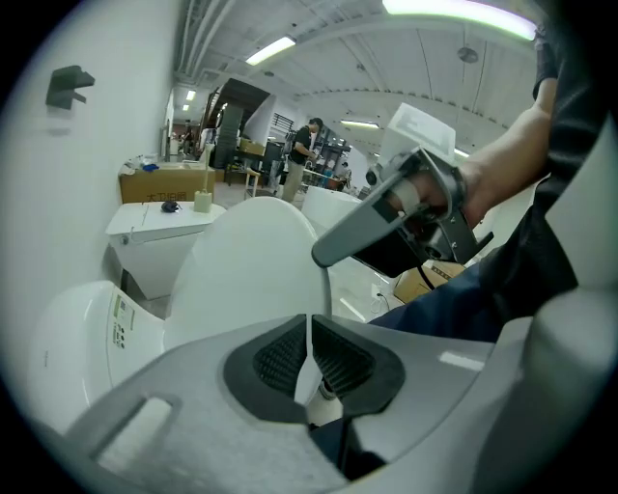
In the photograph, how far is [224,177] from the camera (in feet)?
11.264

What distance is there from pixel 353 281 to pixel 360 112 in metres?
4.521

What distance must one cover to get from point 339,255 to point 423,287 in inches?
64.49

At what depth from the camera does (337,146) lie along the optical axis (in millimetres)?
4896

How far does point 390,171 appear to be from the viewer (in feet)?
0.423

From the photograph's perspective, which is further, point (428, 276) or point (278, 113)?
point (278, 113)

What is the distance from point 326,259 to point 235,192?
11.195 ft

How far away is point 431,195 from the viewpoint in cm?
9.9

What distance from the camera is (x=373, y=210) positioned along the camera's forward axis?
107 millimetres

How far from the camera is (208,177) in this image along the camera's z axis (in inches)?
44.10

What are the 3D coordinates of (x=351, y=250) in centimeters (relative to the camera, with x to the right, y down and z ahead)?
(3.5, 0.5, 11.6)

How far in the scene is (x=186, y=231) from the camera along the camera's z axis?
630 millimetres

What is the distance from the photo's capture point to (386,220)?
0.343ft

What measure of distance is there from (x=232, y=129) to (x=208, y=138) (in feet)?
3.565

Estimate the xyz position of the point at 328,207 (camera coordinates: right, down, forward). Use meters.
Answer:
(0.360, -0.630, 2.504)

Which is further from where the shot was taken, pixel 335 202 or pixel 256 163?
pixel 256 163

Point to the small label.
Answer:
(121, 323)

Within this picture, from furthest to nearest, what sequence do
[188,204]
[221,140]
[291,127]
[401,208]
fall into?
[291,127] → [221,140] → [188,204] → [401,208]
